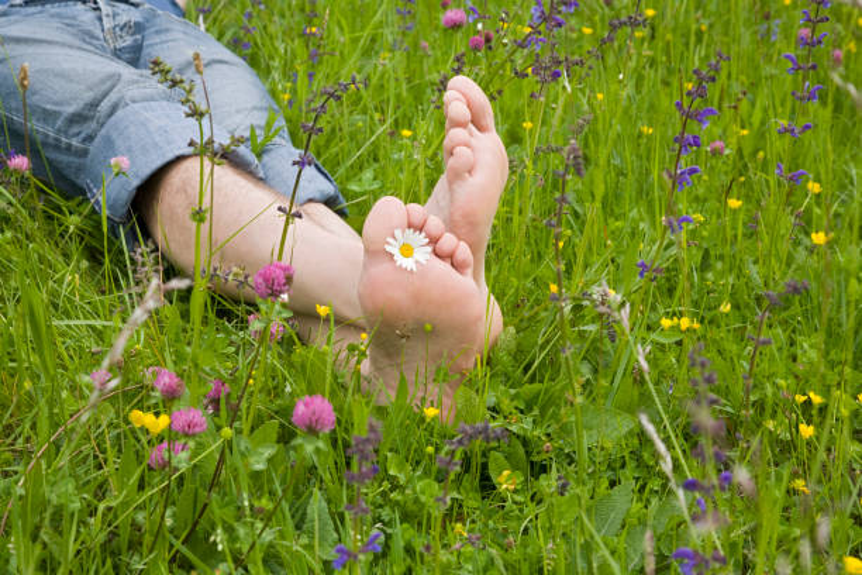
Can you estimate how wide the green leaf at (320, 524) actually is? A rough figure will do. 25 mm
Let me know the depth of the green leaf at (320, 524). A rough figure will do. 1123 mm
